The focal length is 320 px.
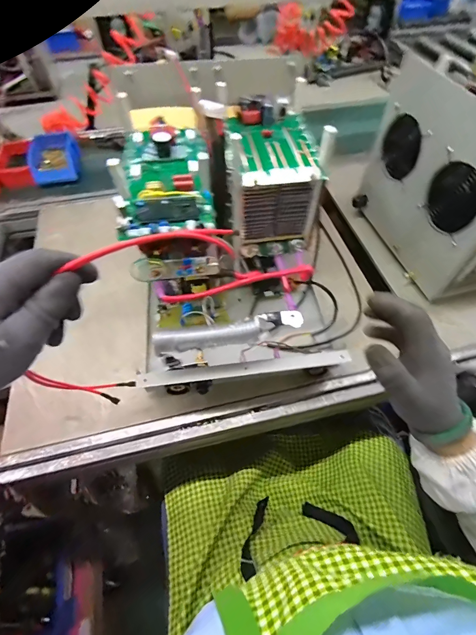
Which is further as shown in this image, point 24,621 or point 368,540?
point 24,621

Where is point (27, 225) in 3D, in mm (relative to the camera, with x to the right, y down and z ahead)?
(-535, -234, 805)

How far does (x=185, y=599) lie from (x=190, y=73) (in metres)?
0.812

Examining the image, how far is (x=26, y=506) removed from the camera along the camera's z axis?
49.3 cm

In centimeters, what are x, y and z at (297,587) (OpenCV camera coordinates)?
(4.3, 19.7, 23.1)

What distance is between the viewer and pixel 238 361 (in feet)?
1.644

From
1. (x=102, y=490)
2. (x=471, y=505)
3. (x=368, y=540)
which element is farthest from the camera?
(x=102, y=490)

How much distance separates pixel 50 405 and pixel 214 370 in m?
0.279

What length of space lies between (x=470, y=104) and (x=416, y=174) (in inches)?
5.06

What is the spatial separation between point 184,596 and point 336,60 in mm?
1625

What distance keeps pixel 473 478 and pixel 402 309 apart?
0.174 metres

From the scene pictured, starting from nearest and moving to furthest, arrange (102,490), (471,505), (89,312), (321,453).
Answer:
(471,505) → (89,312) → (321,453) → (102,490)

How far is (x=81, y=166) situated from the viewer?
0.889m

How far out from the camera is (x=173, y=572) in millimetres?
493

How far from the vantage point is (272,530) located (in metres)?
0.515

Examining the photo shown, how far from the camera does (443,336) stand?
0.611 metres

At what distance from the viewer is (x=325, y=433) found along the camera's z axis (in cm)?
65.9

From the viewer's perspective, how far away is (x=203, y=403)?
532 millimetres

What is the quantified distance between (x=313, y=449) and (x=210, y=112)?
0.626 meters

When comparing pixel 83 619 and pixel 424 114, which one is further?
pixel 83 619

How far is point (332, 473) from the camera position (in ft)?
1.955

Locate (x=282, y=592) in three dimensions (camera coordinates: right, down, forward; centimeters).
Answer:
(3.4, 20.8, 24.0)
